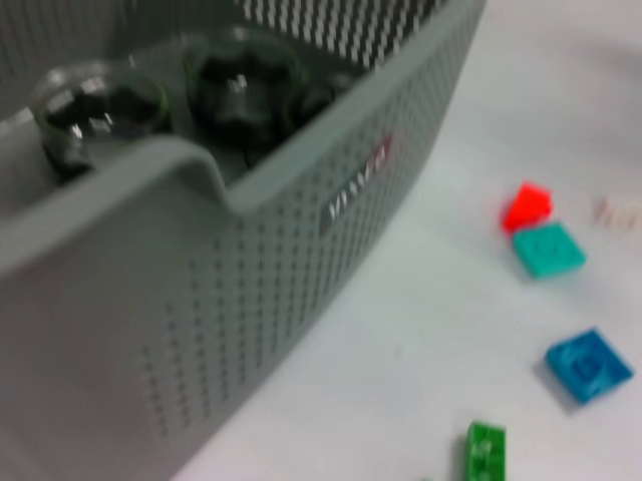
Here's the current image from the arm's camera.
| point (419, 448) depth value | 29.2 centimeters |
| viewer distance to point (138, 460) | 21.7 centimeters |
| farthest of point (393, 282) and point (321, 400) | point (393, 282) |
| camera range to point (396, 349) | 32.7 centimeters |
| depth of point (438, 332) | 33.7 centimeters |
| lens-to-point (389, 42) distance | 41.9 centimeters |
